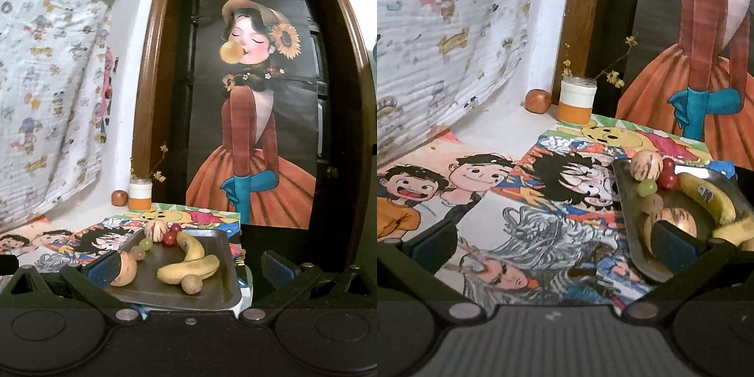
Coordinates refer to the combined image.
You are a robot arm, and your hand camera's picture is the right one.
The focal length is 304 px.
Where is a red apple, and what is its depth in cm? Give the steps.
Location: (537, 101)
Edges: (525, 98), (551, 104)
Span in the image = sqrt((551 - 525)^2 + (104 - 98)^2) = 27 px
Actual span ≈ 6.5 cm
Distance from the camera = focal length * actual span / span in the image = 304 * 6.5 / 27 = 73.2 cm
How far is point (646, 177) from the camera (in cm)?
42.2
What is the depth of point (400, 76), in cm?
28.4
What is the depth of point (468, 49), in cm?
40.4
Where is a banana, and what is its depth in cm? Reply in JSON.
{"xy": [708, 197], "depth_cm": 35.7}
